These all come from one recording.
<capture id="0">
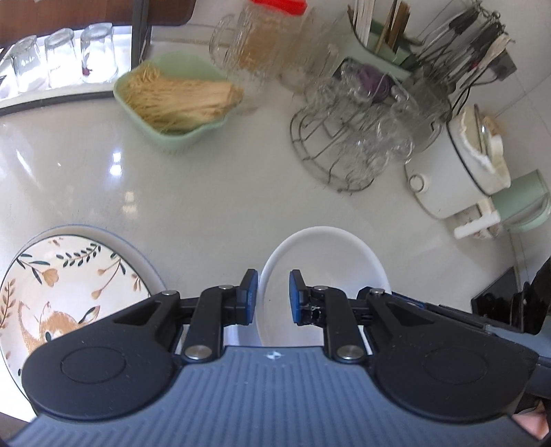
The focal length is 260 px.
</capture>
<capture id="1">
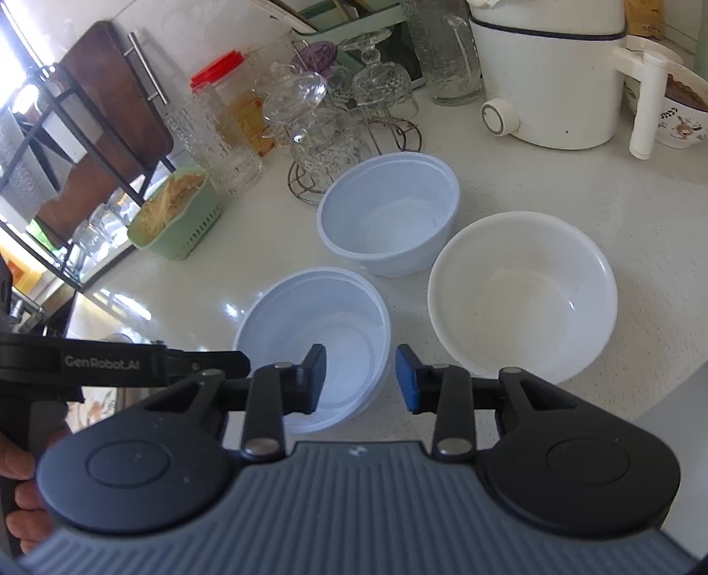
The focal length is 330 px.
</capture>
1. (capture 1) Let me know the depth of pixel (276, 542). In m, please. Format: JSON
{"answer_m": 0.033}
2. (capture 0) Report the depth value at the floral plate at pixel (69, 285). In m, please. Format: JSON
{"answer_m": 0.177}
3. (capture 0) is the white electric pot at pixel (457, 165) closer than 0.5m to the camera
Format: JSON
{"answer": true}
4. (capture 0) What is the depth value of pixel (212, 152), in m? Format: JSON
{"answer_m": 0.323}
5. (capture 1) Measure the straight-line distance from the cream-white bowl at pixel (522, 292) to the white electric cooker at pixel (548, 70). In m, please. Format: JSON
{"answer_m": 0.196}
